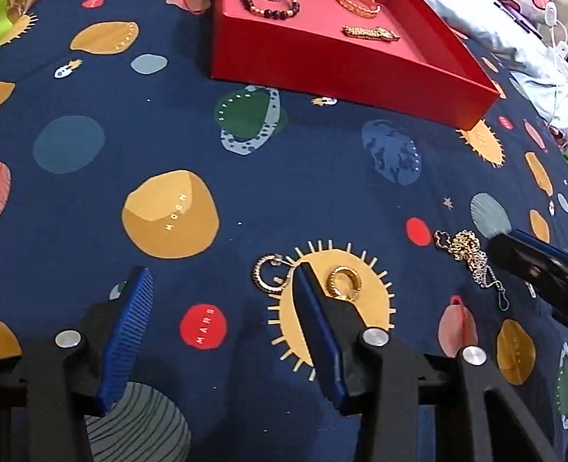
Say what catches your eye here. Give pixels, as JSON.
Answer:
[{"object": "gold hoop earring", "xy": [343, 282]}]

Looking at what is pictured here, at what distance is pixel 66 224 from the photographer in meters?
0.136

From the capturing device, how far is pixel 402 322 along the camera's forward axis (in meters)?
0.174

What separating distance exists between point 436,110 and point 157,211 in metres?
0.230

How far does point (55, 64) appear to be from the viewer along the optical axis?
6.88 inches

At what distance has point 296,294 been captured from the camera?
12.2 centimetres

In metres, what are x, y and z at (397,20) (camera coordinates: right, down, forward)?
(0.156, -0.255, 0.366)

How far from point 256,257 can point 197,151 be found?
0.217ft

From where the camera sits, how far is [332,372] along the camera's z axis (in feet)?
0.262

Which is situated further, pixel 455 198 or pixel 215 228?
pixel 455 198

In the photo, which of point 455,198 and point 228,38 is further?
point 455,198

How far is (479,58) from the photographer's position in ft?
1.388

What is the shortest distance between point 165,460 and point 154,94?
7.65 inches

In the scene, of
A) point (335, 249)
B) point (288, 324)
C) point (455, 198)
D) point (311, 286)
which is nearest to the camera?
point (311, 286)

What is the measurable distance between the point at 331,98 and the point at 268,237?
0.126 meters

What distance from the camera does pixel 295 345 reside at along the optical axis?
0.150 m

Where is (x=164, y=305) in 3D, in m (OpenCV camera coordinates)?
(-0.049, 0.032, 0.138)

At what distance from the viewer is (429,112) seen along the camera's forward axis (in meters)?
0.257
